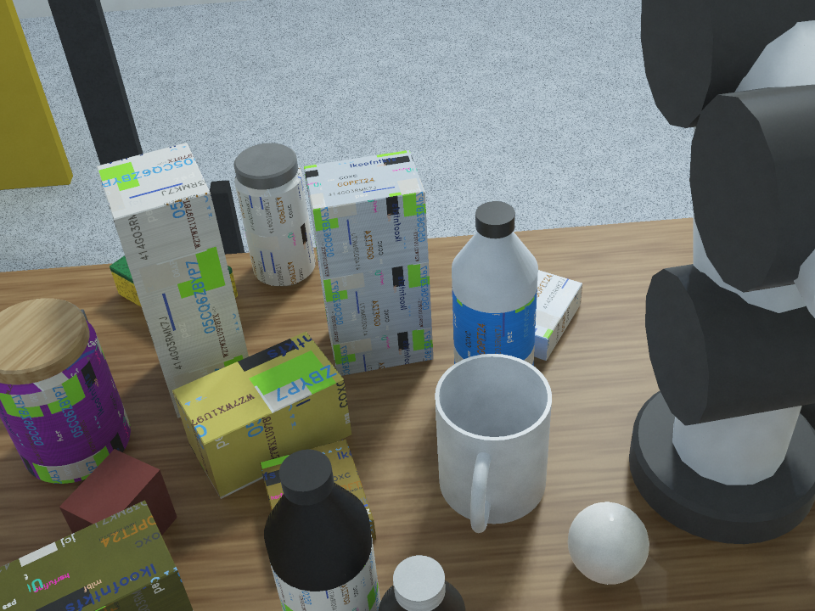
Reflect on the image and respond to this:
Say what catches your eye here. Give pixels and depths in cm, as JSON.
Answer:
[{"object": "mug", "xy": [504, 461], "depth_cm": 68.3}]

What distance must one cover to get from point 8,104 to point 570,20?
1.827 m

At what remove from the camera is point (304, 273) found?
946mm

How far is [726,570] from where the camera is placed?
2.277ft

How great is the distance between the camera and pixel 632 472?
75.4cm

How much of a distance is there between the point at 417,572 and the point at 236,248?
1.832 metres

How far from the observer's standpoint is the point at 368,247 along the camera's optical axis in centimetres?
76.7

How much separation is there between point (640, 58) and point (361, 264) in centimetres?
253.4

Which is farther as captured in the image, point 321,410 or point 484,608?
point 321,410

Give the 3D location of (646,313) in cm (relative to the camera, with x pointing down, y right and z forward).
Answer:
(0.6, 17.3, 69.8)

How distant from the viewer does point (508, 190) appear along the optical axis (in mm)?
2577

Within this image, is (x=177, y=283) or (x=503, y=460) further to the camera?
(x=177, y=283)

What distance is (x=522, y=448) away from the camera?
680 millimetres

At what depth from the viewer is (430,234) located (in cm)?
245.4

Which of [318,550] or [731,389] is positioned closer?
[318,550]

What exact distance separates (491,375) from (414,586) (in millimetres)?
225

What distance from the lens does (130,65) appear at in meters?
3.212

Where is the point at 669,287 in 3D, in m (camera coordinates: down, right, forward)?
(-0.012, 0.176, 0.645)
